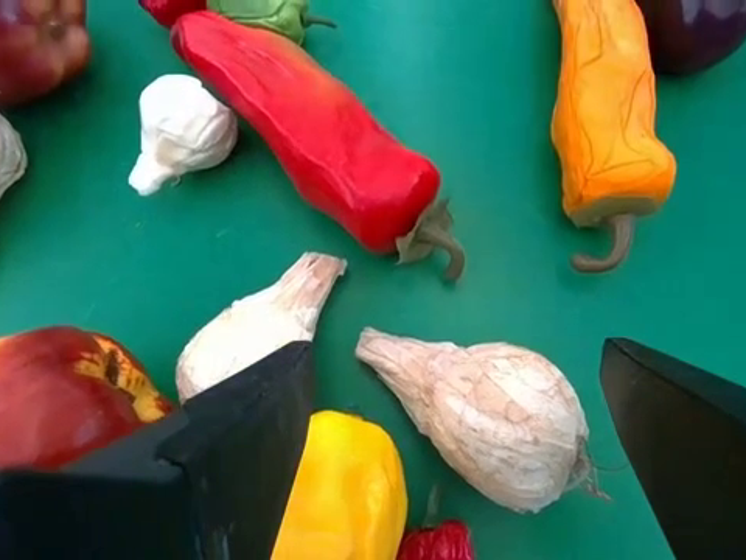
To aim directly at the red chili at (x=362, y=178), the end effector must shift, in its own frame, up.
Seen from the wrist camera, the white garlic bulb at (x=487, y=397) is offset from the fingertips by 1.1 cm to the right.
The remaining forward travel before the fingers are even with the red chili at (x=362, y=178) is 6.7 cm.
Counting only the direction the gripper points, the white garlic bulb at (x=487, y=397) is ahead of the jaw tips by 1.6 cm.
